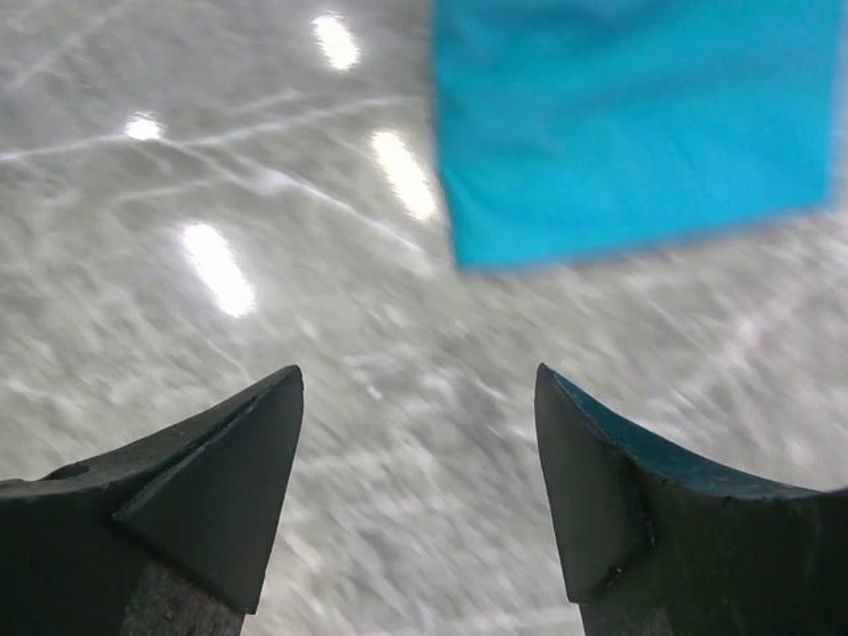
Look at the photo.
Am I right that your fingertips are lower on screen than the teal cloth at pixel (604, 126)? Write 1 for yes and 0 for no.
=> 1.
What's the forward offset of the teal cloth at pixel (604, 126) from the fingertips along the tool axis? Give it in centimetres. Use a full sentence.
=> Measured along the approach axis, the fingertips are short of the teal cloth at pixel (604, 126) by 16.4 cm.
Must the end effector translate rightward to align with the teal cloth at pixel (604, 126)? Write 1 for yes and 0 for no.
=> 1
